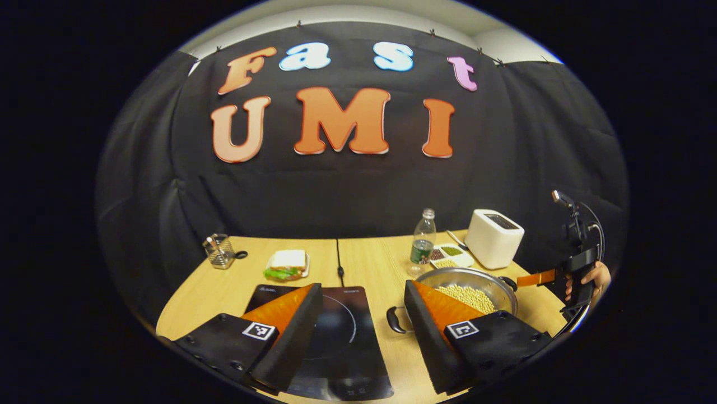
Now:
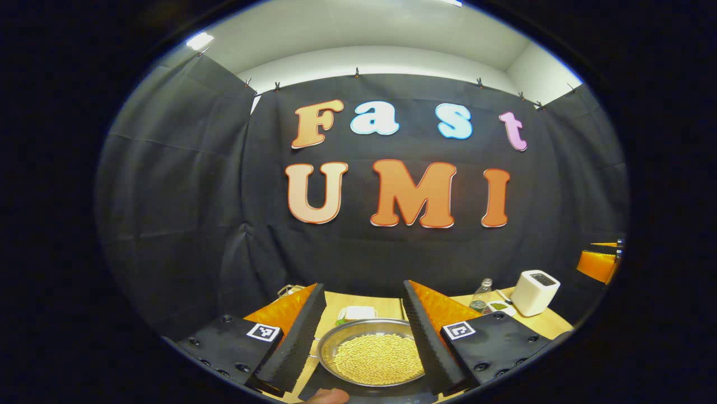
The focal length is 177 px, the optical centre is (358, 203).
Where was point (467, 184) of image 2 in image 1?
[404, 112]
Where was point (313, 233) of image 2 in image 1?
[239, 173]
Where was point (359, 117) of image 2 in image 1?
[289, 57]
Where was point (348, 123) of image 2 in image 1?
[277, 63]
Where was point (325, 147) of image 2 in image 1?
[250, 88]
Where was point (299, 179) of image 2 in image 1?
[223, 120]
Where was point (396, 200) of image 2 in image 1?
[322, 126]
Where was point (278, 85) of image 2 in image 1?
[219, 48]
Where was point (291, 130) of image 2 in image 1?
[220, 80]
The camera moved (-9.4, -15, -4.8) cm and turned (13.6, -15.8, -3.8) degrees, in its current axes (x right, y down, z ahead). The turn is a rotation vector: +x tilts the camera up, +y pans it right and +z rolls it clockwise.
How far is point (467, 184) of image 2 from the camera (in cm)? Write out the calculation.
Same point in image 1: (404, 112)
Lens distortion: too large to triangulate
Depth by eye ≈ 59.7 cm
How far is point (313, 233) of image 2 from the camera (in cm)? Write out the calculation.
Same point in image 1: (239, 173)
Lens distortion: too large to triangulate
Depth by eye ≈ 74.1 cm
